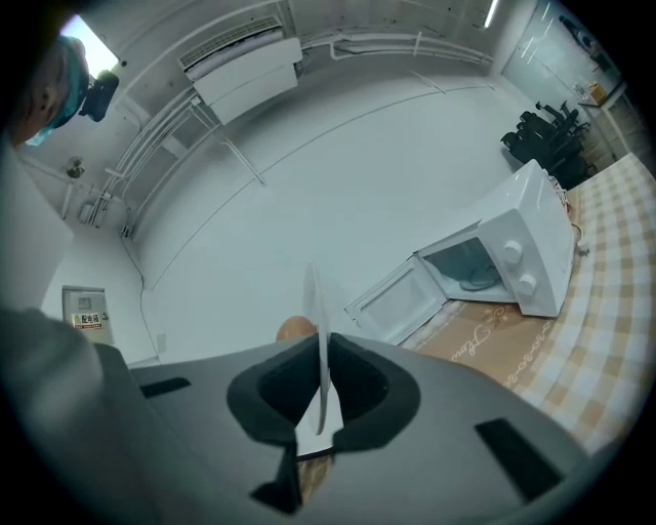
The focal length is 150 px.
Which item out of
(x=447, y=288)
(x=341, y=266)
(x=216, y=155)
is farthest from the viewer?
(x=216, y=155)

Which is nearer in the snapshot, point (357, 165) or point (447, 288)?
point (447, 288)

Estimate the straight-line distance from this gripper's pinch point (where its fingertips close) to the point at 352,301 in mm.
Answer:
486

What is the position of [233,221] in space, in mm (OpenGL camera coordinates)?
(-723, 286, -1053)

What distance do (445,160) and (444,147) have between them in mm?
173

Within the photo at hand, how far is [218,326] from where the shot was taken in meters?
0.948

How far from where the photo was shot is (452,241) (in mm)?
351

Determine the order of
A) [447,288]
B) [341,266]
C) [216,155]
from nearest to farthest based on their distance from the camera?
[447,288] < [341,266] < [216,155]

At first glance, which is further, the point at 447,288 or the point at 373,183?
the point at 373,183

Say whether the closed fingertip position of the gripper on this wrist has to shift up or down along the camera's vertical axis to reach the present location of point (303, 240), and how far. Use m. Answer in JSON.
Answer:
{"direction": "up", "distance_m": 0.175}

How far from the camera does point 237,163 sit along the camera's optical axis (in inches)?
45.05

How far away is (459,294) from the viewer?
17.72 inches

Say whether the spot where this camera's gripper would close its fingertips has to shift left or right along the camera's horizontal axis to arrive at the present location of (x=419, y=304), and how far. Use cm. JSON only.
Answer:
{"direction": "right", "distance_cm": 36.1}

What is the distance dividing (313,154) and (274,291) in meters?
1.058

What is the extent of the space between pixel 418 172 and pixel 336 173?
61.3cm

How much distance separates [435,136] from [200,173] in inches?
89.69

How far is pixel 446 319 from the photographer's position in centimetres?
45.0

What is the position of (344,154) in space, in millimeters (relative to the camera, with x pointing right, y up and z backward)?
(126, 800, -1041)

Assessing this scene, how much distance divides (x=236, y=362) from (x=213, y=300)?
1252 mm

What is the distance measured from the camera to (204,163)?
1.207 m

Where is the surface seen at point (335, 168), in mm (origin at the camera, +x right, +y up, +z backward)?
(53, 659, -1028)

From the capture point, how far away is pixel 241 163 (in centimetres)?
113.8

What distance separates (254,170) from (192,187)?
784 mm

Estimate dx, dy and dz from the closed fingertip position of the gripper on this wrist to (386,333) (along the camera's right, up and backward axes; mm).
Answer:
(233, -234, -437)

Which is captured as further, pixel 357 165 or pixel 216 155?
pixel 216 155

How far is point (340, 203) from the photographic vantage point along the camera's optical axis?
98.3 cm

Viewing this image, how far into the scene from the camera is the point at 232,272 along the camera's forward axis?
0.996 metres
